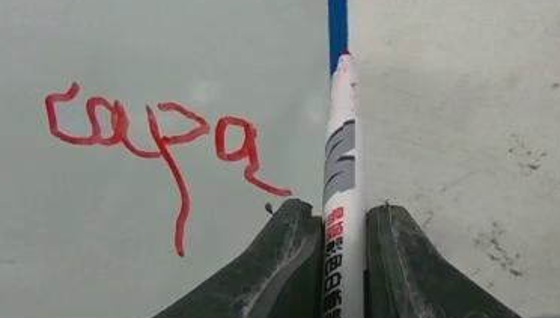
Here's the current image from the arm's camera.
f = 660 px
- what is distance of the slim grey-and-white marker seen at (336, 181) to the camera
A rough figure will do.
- 0.15 meters
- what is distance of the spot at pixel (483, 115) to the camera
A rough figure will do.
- 0.36 meters
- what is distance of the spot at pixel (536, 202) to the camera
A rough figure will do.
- 0.33 meters
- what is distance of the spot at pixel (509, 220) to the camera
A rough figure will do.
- 0.33 meters
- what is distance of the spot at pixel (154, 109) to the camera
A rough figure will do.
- 0.24 meters
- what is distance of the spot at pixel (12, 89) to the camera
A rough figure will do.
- 0.25 meters
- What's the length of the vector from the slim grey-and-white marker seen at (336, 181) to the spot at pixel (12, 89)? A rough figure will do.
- 0.15 meters
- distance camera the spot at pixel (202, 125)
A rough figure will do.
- 0.24 meters
